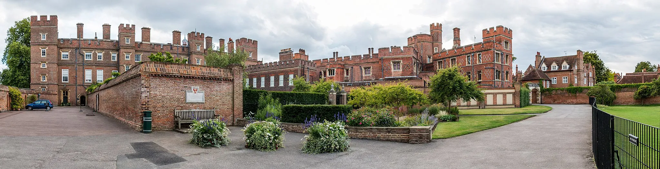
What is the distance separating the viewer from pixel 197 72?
16219 mm

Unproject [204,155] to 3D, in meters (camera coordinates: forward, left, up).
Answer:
(9.42, 3.36, -1.91)

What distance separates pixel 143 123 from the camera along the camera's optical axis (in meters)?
13.7

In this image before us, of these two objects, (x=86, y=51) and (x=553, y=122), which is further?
(x=86, y=51)

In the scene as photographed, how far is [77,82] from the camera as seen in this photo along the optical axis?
51.2m

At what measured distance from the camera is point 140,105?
14219mm

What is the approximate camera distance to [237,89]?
58.4 ft

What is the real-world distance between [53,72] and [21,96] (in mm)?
22064

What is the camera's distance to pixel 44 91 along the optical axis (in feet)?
152

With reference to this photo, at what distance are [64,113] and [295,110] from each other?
2042 cm

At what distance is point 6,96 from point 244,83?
1861cm

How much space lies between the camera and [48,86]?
4897 centimetres

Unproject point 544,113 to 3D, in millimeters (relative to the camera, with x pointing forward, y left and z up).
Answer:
(27891, -17083, -2281)

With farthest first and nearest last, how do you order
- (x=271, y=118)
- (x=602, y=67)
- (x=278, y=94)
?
1. (x=602, y=67)
2. (x=278, y=94)
3. (x=271, y=118)

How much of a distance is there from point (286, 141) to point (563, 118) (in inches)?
728

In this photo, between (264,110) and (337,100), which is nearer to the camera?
(264,110)

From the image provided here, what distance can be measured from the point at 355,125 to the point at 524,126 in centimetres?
925

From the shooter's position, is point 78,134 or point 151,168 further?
point 78,134

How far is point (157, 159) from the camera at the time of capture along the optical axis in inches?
339

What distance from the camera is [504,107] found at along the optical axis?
38281 millimetres

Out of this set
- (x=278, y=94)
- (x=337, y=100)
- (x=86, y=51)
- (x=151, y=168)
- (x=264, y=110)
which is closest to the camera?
(x=151, y=168)

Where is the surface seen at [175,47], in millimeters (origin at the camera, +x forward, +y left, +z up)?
(56156, 24797, 5986)

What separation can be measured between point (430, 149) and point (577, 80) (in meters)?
62.5
